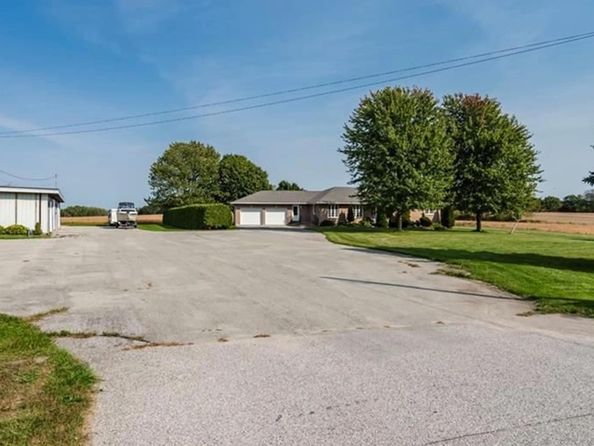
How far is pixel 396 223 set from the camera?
131 feet

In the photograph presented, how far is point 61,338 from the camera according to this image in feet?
19.1

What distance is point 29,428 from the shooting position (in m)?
3.28

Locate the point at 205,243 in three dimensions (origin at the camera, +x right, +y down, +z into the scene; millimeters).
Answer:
(-4443, 997, 22094)

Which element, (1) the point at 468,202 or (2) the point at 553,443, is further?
(1) the point at 468,202

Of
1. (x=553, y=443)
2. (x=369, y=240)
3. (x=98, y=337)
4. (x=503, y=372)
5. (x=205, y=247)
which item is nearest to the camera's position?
(x=553, y=443)

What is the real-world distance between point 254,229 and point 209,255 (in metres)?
20.3

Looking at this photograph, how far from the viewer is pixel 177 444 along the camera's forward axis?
3184 mm

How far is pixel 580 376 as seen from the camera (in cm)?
458

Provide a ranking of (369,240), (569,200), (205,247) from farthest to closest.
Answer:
(569,200)
(369,240)
(205,247)

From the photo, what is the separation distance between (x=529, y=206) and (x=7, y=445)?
36.6 meters

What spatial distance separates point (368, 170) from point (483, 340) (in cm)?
2652

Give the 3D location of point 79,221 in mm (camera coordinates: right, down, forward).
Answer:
(-29615, -307, 62021)

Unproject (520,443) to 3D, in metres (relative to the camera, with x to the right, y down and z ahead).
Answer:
(1.55, 1.53, 3.21)

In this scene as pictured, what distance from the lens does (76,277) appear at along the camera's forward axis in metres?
11.1

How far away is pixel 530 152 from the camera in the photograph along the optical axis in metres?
34.1

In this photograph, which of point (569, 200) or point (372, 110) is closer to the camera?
point (372, 110)

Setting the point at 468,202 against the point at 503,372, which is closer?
the point at 503,372

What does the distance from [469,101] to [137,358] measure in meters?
37.8

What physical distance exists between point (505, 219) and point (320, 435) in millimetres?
48741

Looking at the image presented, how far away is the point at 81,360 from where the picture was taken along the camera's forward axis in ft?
16.4

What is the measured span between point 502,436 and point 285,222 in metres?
44.1

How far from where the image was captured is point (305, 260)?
48.9ft
